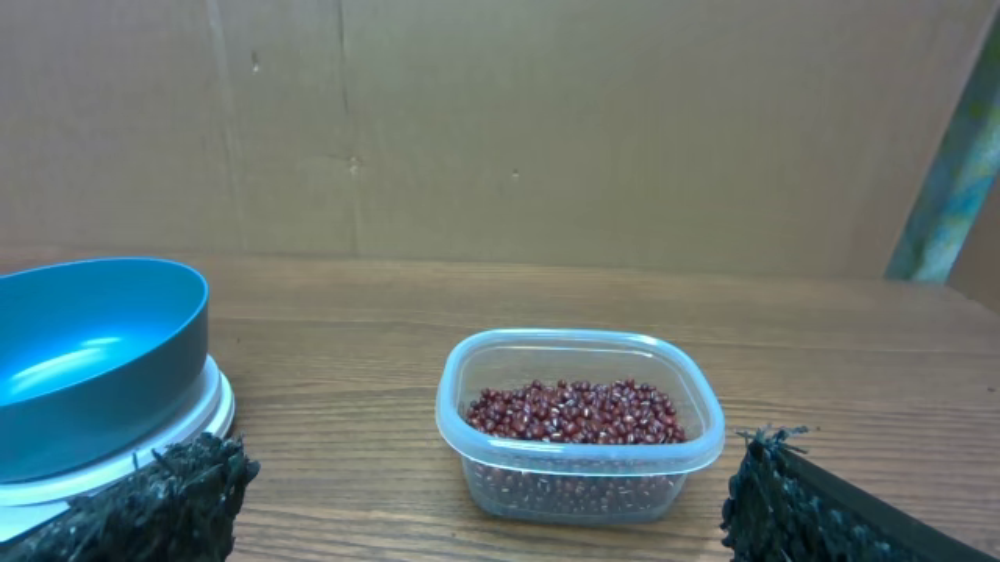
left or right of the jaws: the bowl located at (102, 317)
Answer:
left
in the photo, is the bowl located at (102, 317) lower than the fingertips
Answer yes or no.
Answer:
no
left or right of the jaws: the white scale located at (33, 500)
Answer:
left
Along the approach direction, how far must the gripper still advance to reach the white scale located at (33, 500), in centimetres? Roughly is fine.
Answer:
12
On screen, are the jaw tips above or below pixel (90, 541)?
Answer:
above
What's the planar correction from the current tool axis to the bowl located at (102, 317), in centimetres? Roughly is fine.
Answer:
left by 29, then down by 11
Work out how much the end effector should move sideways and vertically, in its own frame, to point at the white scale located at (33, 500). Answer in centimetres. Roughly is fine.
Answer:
left by 24, then down by 14
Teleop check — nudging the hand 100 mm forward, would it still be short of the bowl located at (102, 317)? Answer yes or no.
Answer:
yes
